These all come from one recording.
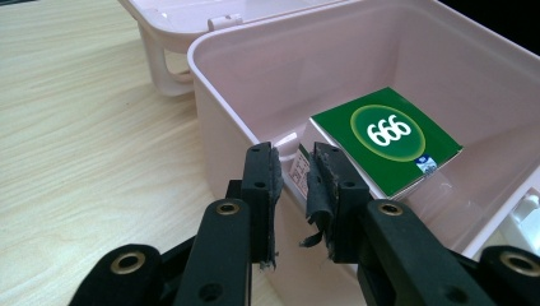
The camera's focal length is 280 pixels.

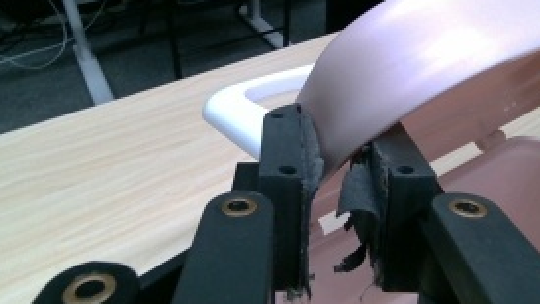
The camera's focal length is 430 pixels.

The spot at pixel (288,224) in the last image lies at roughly 7.8 centimetres from the camera.
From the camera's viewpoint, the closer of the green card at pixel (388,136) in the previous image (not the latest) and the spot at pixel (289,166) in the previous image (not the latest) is the green card at pixel (388,136) in the previous image (not the latest).
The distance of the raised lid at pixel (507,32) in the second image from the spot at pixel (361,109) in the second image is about 3.4 centimetres.
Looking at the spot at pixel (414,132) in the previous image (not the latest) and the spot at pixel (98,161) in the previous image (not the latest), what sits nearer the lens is the spot at pixel (414,132) in the previous image (not the latest).
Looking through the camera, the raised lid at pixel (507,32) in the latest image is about 8.4 centimetres away.
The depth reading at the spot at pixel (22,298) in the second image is 33.8 centimetres.
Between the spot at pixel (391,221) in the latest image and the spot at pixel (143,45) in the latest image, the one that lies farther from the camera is the spot at pixel (143,45) in the latest image.
